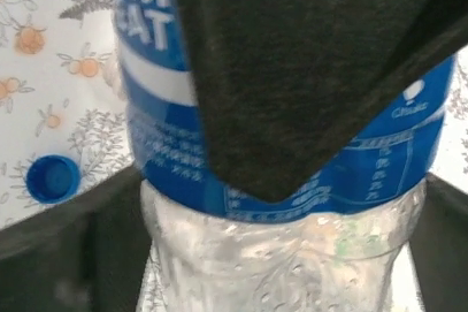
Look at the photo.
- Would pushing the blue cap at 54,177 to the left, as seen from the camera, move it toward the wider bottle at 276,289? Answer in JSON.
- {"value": "no"}
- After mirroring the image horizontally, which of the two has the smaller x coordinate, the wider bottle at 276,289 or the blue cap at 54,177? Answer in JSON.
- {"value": "the wider bottle"}
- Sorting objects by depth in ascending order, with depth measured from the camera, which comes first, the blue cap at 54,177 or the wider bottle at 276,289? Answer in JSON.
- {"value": "the wider bottle"}
